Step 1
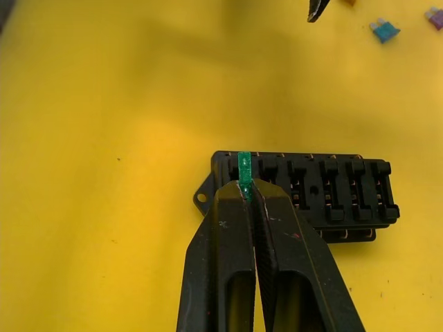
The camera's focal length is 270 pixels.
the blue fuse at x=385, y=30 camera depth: 20.5cm
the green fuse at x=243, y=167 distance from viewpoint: 9.9cm
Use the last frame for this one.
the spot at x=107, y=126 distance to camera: 14.5cm
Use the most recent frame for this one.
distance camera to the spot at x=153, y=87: 15.6cm
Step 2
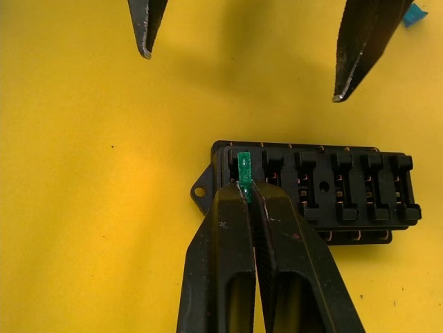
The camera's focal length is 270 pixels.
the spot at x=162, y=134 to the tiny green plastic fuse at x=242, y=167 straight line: 5.2cm
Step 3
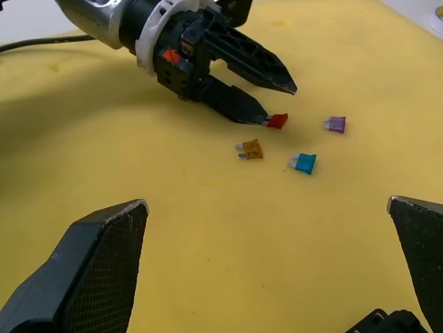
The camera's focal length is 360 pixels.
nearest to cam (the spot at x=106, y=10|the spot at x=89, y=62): the spot at x=106, y=10
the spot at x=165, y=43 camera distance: 27.8cm
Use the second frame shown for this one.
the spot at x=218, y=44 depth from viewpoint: 14.9cm
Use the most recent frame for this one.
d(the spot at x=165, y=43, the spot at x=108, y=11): 5.1cm
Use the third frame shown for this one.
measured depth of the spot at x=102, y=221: 7.7cm
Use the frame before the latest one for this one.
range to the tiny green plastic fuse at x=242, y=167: 9.8cm
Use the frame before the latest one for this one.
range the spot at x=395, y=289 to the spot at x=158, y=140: 13.7cm
